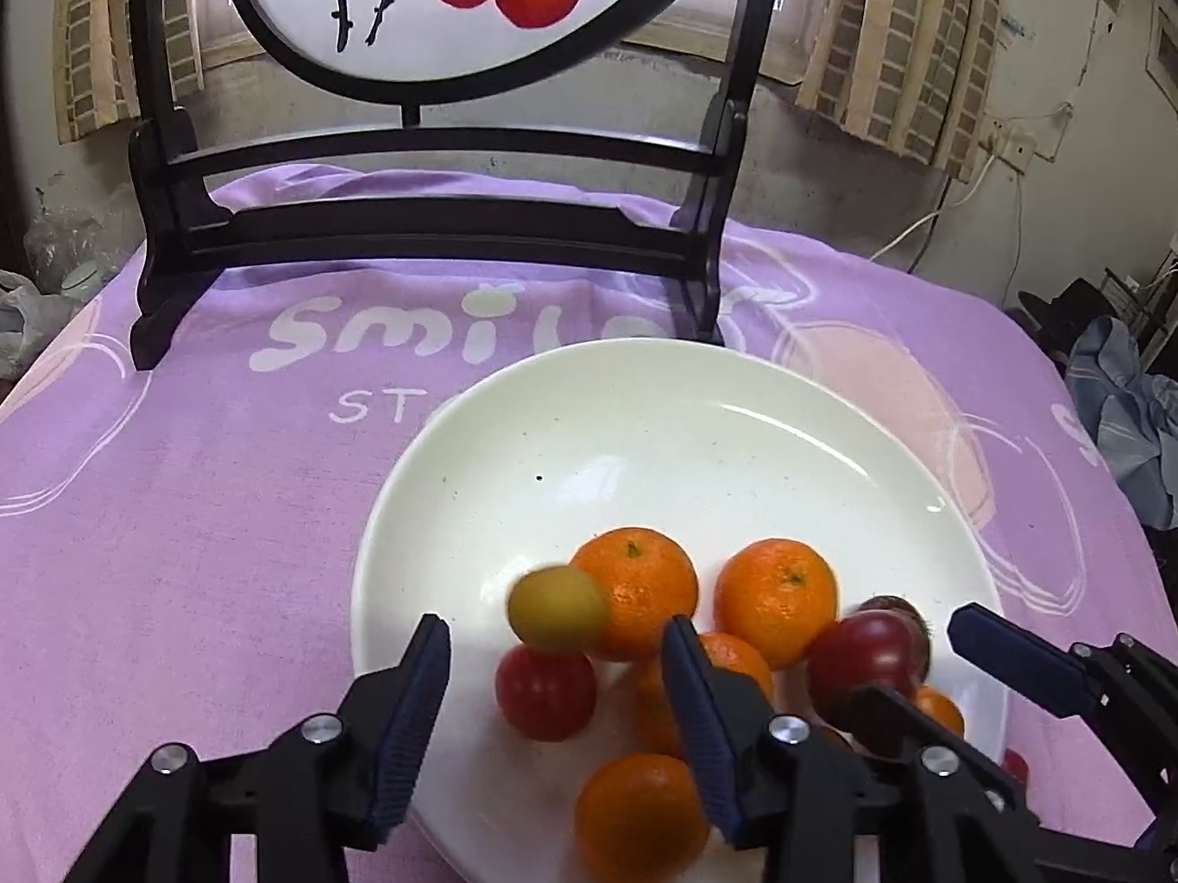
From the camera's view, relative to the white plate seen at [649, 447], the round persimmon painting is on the left.
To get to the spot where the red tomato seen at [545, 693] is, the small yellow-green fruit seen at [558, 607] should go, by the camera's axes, 3 millimeters to the left, 27 millimeters down and 9 millimeters forward.
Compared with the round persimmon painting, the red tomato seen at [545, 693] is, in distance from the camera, closer.
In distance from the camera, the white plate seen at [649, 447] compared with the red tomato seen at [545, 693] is farther.
